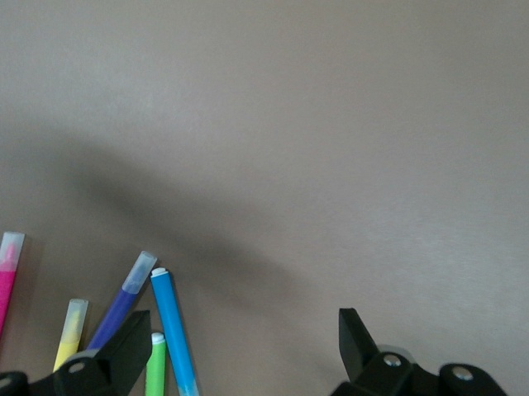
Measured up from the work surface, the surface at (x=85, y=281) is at 0.0 centimetres.
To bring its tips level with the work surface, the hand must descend 10.6 centimetres.
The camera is 27.2 centimetres above the work surface.
